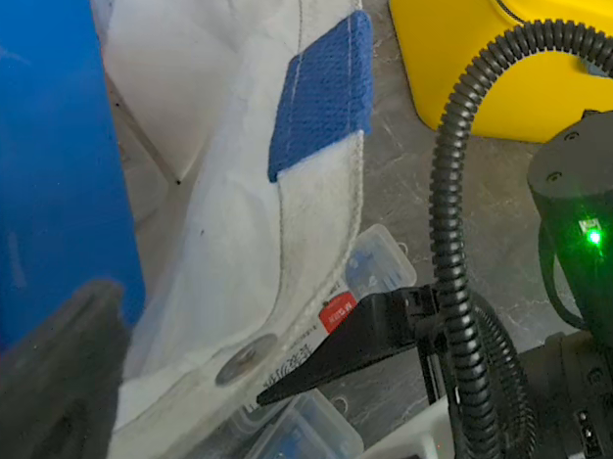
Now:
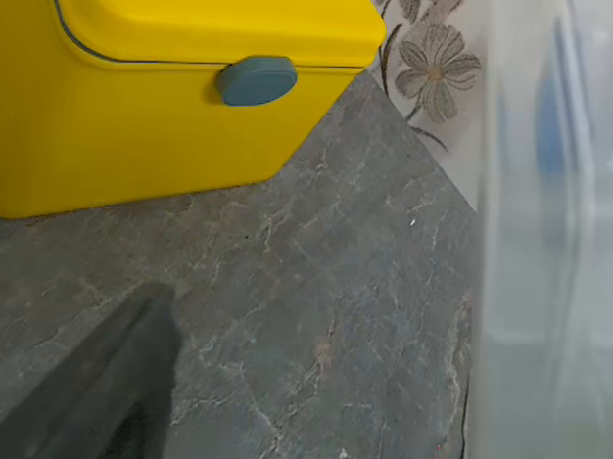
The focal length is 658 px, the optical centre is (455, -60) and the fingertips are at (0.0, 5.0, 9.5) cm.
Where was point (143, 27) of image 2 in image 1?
[549, 3]
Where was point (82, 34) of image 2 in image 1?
[510, 4]
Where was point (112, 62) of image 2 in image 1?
[529, 26]
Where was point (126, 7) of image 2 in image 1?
out of view
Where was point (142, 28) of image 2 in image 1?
[549, 4]
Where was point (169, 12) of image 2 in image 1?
out of view
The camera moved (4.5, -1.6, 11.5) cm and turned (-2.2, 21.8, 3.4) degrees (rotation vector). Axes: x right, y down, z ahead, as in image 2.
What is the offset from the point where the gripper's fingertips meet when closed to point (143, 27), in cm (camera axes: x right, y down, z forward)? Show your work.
In image 1: (549, 3)
Lens distortion: small
Without the rotation = (549, 3) rotated by (2.2, -21.8, -3.4) degrees = (298, -20)
Disparity in x = 298 - 143 = 155 px
Pixels from centre = 298 - 455 = -157 px
Depth = (focal length · move right - pixels from centre · move ahead) / disparity = (658 · 4.5 - (-157) · 11.5) / 155 = (2961 - (-1805.5)) / 155 = 4766.5 / 155 = 30.8 cm
Right of the camera ≈ -14.7 cm
Down from the camera ≈ 3.8 cm
From the fingertips = (right, down, depth) - fingertips = (-14.7, 3.8, 30.8) - (0.0, 5.0, 9.5) = (-14.7, -1.2, 21.3) cm
Would the fingertips close on that exact spot? no
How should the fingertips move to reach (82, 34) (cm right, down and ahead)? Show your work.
In image 1: (510, 4)
Lens distortion: small
Without the rotation = (510, 4) rotated by (2.2, -21.8, -3.4) degrees = (257, -15)
Disparity in x = 257 - 82 = 175 px
Pixels from centre = 257 - 455 = -198 px
Depth = (focal length · move right - pixels from centre · move ahead) / disparity = (658 · 4.5 - (-198) · 11.5) / 175 = (2961 - (-2277)) / 175 = 5238 / 175 = 29.9 cm
Right of the camera ≈ -17.0 cm
Down from the camera ≈ 4.0 cm
From the fingertips = (right, down, depth) - fingertips = (-17.0, 4.0, 29.9) - (0.0, 5.0, 9.5) = (-17.0, -1.0, 20.4) cm
Would the fingertips close on that exact spot? no
